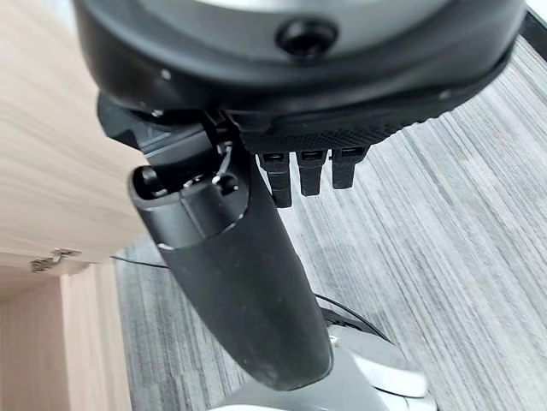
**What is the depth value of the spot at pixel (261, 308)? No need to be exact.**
9 cm

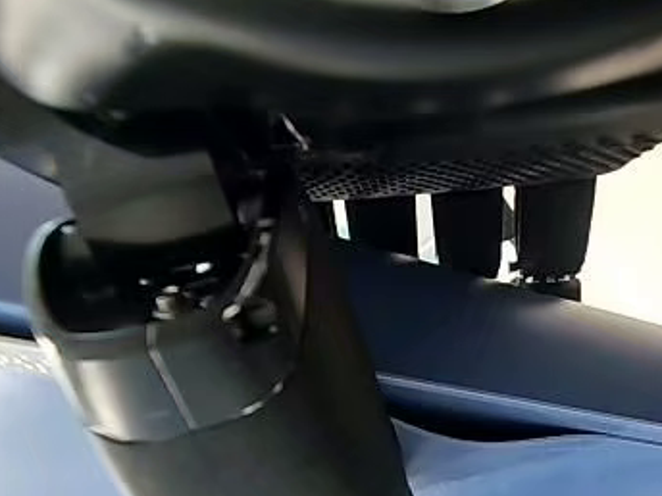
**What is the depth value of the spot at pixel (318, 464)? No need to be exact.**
7 cm

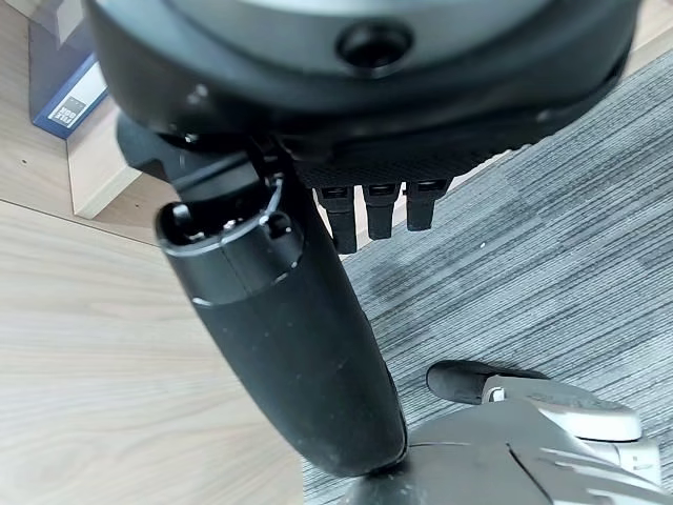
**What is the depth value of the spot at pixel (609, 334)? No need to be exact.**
48 cm

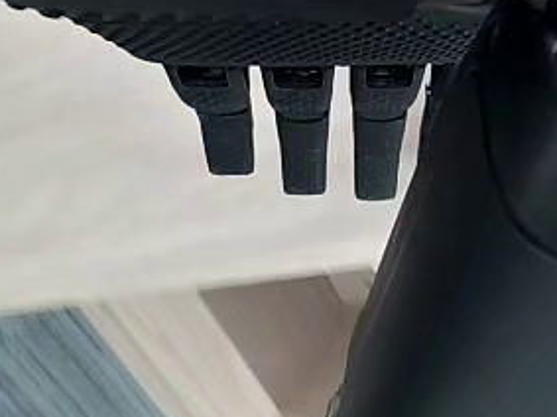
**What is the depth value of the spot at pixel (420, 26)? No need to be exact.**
8 cm

